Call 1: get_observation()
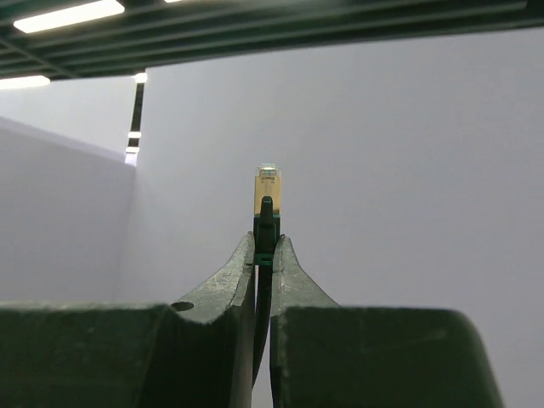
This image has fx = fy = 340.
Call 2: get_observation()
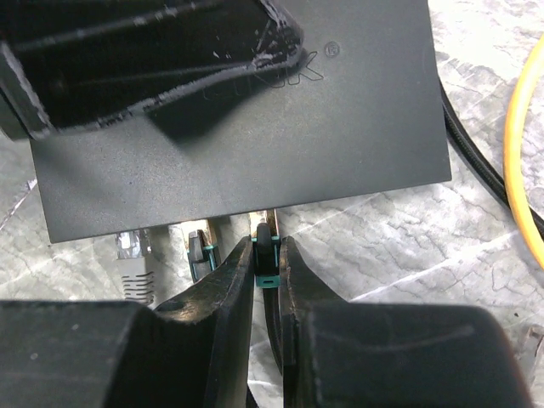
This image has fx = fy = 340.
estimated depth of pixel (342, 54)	0.119 metres
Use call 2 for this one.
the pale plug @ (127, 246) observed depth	0.142 metres
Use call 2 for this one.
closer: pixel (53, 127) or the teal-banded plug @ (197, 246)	pixel (53, 127)
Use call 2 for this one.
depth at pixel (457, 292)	0.148 metres
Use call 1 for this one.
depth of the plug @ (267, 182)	0.144 metres
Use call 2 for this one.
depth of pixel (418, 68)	0.117 metres
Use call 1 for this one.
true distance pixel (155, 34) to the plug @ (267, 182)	2.520 metres
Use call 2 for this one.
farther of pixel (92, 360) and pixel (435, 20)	pixel (435, 20)
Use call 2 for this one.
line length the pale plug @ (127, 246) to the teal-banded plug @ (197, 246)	0.030 metres
